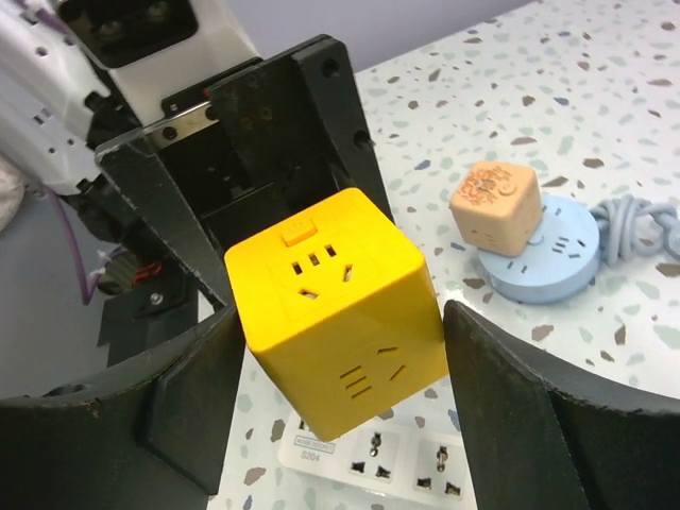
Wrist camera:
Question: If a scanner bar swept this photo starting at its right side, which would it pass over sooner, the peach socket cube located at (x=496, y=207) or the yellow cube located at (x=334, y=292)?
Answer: The peach socket cube

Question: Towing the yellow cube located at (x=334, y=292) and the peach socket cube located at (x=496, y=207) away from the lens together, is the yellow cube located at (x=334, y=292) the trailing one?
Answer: Yes

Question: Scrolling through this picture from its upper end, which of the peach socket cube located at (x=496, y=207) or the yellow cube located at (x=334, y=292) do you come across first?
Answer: The peach socket cube

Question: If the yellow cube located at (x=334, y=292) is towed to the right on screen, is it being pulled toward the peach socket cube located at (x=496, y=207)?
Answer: Yes

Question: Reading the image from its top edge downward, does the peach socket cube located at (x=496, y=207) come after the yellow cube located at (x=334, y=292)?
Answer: No

